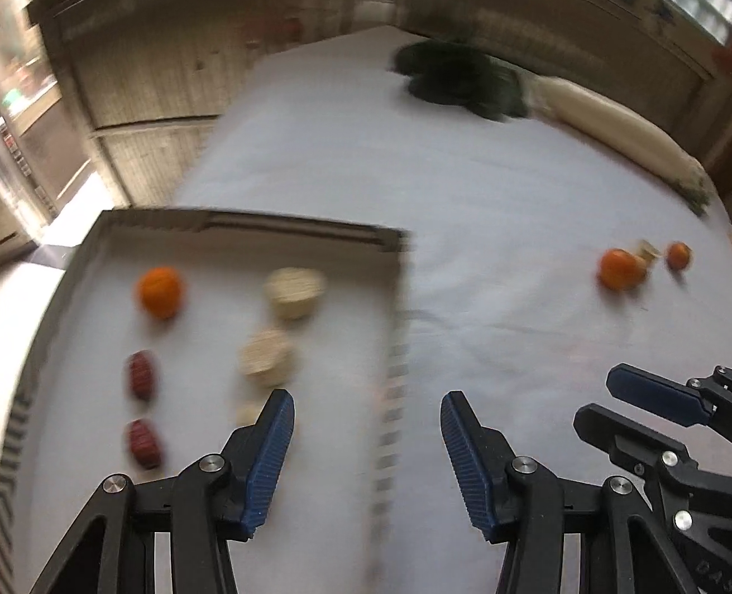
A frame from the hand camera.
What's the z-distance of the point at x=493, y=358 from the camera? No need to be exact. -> 20 centimeters
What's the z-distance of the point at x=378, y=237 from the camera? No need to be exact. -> 20 centimeters
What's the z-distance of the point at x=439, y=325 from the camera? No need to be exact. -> 21 centimeters
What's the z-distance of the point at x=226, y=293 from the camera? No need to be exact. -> 20 centimeters
